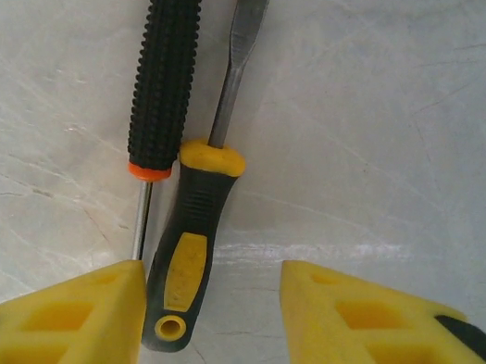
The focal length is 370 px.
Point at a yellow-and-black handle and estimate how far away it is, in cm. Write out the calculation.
Pixel: (210, 169)
Edges: (160, 239), (212, 254)
Size in the image = sqrt((212 - 160)^2 + (254 - 239)^2) = 54 px
Actual size: about 1.4 cm
Depth = focal length * actual size / size in the image = 370 * 1.4 / 54 = 9.6 cm
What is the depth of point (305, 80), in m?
0.096
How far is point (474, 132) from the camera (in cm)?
10.5
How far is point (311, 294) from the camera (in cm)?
7.1
